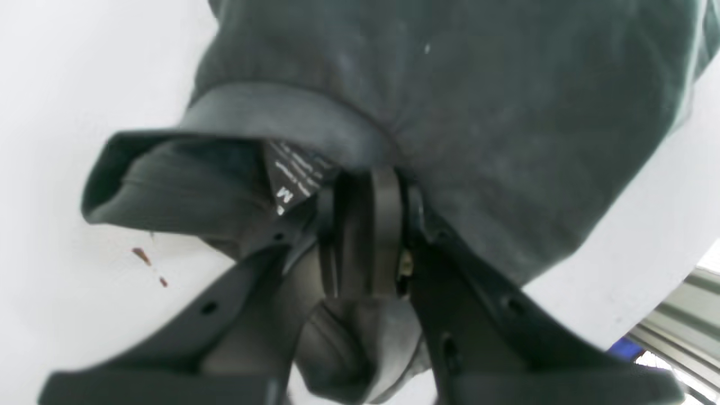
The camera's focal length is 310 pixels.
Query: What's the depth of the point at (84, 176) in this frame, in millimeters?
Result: 143 millimeters.
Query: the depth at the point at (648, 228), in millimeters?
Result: 161 millimeters.
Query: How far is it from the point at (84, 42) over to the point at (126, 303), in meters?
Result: 0.12 meters.
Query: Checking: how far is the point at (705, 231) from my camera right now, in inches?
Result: 7 inches.
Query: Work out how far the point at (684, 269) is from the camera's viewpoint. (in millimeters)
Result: 168 millimeters.
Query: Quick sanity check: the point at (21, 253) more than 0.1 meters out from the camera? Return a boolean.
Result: True
